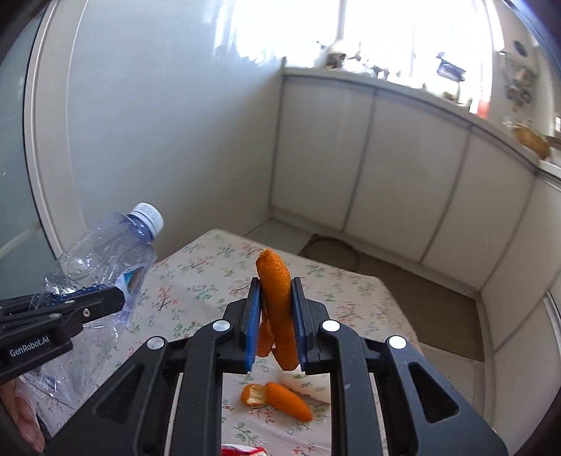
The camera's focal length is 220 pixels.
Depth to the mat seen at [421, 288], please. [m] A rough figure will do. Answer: 0.79 m
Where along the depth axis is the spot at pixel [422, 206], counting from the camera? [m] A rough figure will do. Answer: 0.72 m
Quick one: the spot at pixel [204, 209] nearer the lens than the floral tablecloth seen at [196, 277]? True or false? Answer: False
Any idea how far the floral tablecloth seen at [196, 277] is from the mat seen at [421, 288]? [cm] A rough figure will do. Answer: 91 cm
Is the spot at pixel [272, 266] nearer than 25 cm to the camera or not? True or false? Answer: True
